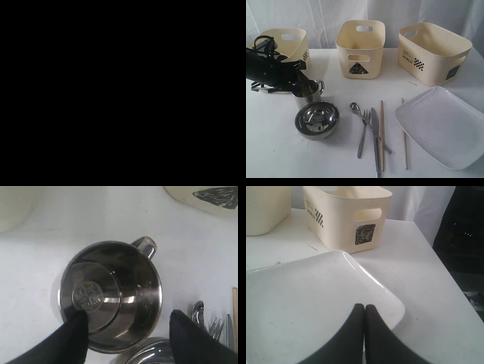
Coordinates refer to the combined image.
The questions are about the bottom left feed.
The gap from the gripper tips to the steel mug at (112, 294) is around 11.0 centimetres.
